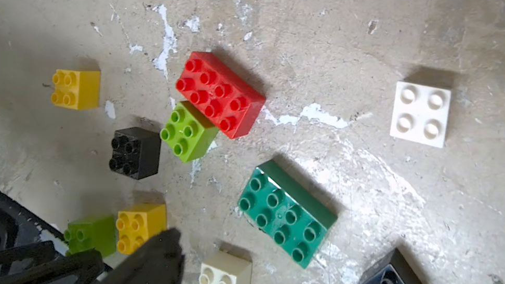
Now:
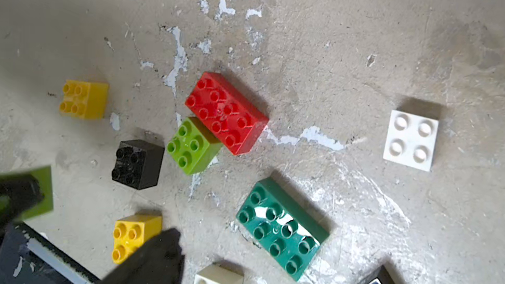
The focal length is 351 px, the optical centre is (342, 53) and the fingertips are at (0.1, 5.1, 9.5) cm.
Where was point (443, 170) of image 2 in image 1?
[459, 144]
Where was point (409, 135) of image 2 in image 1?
[418, 108]
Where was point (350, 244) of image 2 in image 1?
[360, 227]
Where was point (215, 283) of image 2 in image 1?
[222, 272]
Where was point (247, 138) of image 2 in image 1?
[242, 121]
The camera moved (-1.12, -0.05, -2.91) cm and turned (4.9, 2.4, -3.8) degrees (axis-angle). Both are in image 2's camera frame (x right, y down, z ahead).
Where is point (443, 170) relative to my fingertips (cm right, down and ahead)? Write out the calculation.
Match in image 1: (459, 144)
Lens distortion: small, but non-square pixels can throw off triangulation
Estimated depth ≈ 24.4 cm
Right of the camera ≈ 7.0 cm
Down from the camera ≈ 7.6 cm
From the fingertips = (right, down, depth) − fingertips = (7.0, 7.6, 24.4) − (0.1, 5.1, 9.5) = (6.9, 2.5, 14.9) cm
Between the fingers? no
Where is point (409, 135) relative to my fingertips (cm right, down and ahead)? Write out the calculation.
Match in image 1: (418, 108)
Lens distortion: small
With the camera's turn undone = (418, 108) rotated by (-4.9, -2.4, 3.8) degrees = (399, 143)
Parallax in x = 399 − 409 = -10 px
Pixels from centre = 399 − 342 = 57 px
Depth = (focal length × move right − pixels from centre × move ahead) / parallax = (351 × (-1.12) − 57 × (-2.91)) / (-10) = (-393.12 − (-165.87)) / (-10) = -227.25 / (-10) = 22.7 cm
Right of the camera ≈ 4.3 cm
Down from the camera ≈ 4.9 cm
From the fingertips = (right, down, depth) − fingertips = (4.3, 4.9, 22.7) − (0.1, 5.1, 9.5) = (4.2, -0.2, 13.2) cm
Between the fingers? no
